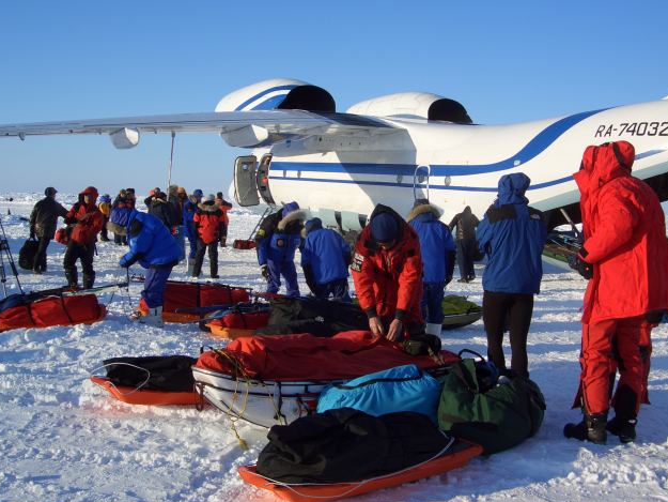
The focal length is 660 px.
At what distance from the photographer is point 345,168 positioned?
15.1 metres

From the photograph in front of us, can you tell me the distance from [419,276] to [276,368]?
1508 mm

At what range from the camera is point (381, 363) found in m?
4.66

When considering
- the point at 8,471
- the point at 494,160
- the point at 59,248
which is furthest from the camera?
the point at 59,248

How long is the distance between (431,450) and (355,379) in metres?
0.82

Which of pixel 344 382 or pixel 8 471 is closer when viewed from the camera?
pixel 8 471

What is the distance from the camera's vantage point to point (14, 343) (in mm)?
6483

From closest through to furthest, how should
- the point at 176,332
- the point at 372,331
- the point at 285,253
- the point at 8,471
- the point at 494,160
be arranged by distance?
the point at 8,471
the point at 372,331
the point at 176,332
the point at 285,253
the point at 494,160

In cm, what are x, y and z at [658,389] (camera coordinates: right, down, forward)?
(276, 117, 561)

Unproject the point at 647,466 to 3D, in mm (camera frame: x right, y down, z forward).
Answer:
(1813, 1244, 3821)

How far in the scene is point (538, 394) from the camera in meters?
4.32

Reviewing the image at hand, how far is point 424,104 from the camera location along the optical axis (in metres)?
15.5

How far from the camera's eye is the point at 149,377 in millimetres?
4695

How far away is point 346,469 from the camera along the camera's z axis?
129 inches

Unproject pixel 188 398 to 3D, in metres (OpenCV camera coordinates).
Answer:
(-1.02, 1.03, 4.66)

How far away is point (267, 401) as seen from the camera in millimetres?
4192

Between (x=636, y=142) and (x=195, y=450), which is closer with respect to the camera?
(x=195, y=450)

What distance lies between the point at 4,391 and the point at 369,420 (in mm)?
3069

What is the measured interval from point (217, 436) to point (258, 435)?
257 millimetres

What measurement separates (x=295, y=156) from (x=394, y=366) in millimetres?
12425

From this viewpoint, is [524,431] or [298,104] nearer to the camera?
[524,431]

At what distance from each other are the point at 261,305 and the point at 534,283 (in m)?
3.39

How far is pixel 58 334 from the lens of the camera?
6878mm
